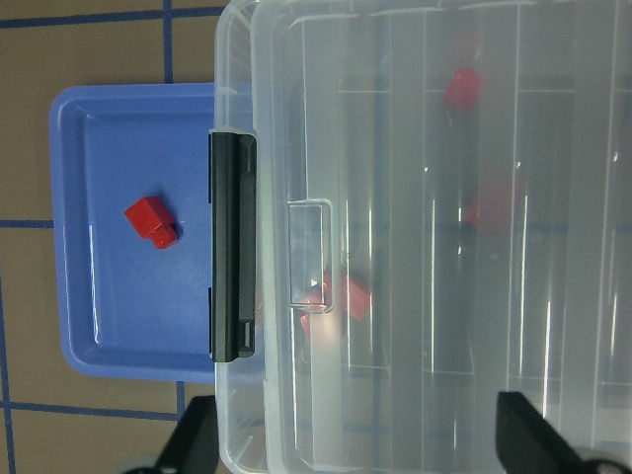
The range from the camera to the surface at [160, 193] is 53.0 centimeters.
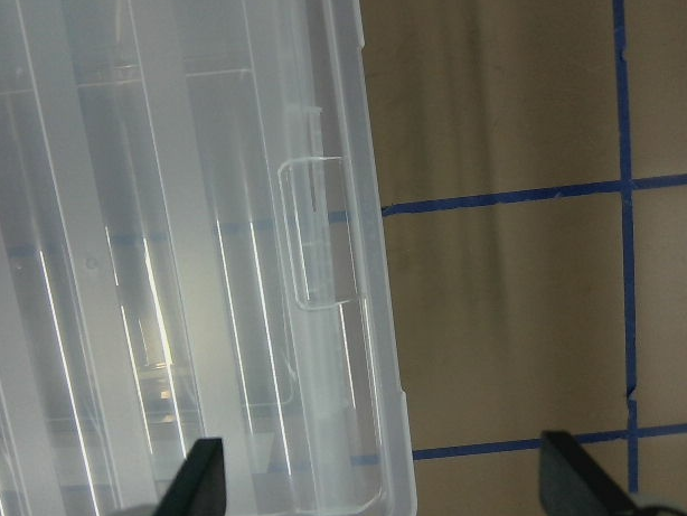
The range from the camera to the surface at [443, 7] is 44.6 centimeters.
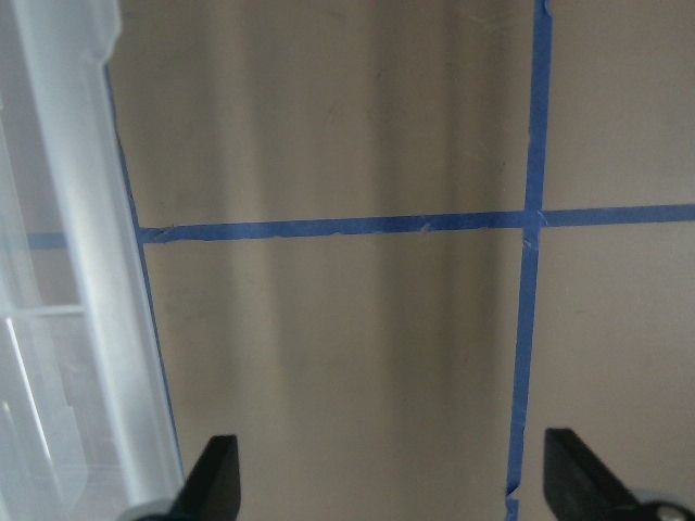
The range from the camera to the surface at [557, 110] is 27.4 centimeters.
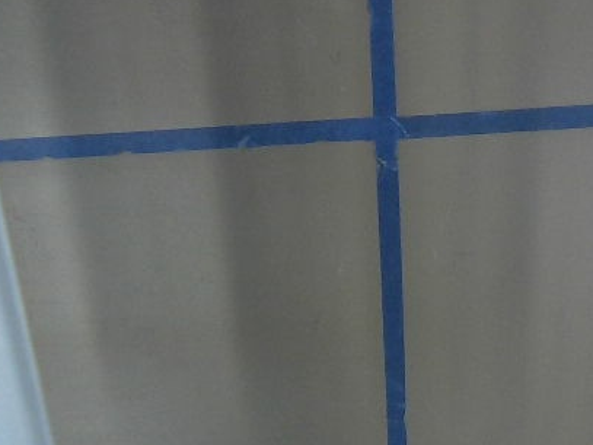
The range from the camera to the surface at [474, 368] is 32.7 centimeters.
